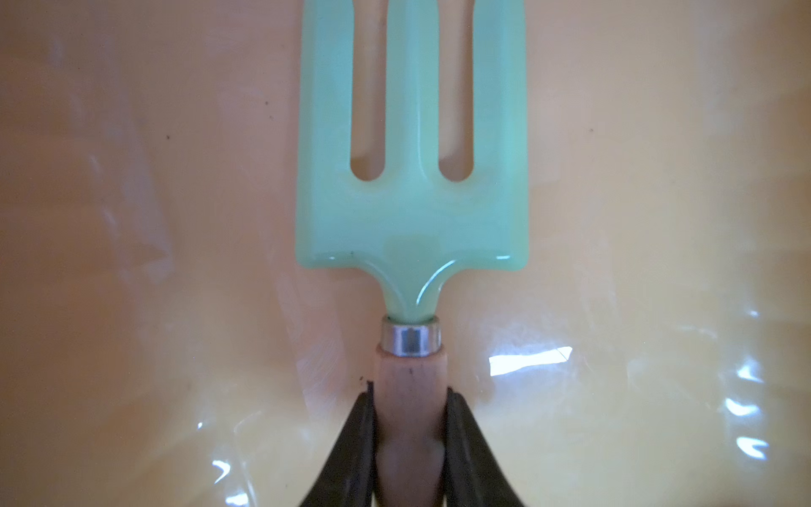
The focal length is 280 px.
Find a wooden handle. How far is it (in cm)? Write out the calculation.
Pixel: (409, 379)
Edge pixels: (376, 426), (444, 427)
Size in pixels = √((444 − 376)² + (427 − 426)²) = 68 px
Real size ≈ 1.9 cm
Depth = focal length × real size ÷ size in pixels = 280 × 1.9 ÷ 68 = 7.8 cm
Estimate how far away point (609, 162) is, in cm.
9.0
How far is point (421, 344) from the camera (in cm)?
8.1
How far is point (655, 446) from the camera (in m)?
0.10
